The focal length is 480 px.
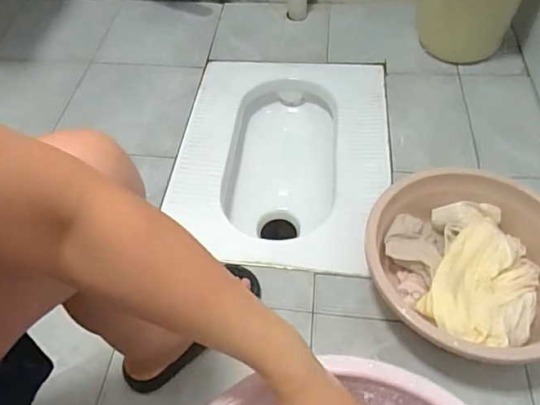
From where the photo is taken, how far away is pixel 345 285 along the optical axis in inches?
32.34

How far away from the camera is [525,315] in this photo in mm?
700

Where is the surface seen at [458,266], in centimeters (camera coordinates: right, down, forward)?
(27.7, 9.1, 73.4)

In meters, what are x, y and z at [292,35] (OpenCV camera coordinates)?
(0.060, -0.453, 1.252)

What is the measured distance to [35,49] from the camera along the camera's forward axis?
1.34m

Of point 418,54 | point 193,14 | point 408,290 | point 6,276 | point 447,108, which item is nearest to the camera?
point 6,276

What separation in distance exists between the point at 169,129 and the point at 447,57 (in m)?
0.70

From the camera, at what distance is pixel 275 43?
124.5 cm

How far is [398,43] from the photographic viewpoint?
3.817 ft

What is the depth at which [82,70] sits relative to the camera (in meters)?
1.21

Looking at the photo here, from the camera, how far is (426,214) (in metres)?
0.85

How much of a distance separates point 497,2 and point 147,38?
0.88 m

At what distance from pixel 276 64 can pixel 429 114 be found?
1.285 feet

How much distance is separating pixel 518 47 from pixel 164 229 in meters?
1.09

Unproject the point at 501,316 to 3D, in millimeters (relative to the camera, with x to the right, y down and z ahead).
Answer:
(318, 154, 698)

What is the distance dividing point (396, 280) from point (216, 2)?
97.0cm

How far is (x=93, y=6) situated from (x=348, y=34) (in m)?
0.78

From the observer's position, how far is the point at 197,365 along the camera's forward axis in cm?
74.6

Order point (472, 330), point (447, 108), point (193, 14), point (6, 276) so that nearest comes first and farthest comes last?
point (6, 276), point (472, 330), point (447, 108), point (193, 14)

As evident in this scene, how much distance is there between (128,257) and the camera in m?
0.30

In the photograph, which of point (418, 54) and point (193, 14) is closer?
point (418, 54)

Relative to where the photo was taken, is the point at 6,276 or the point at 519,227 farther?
the point at 519,227

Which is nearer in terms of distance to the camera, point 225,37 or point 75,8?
point 225,37
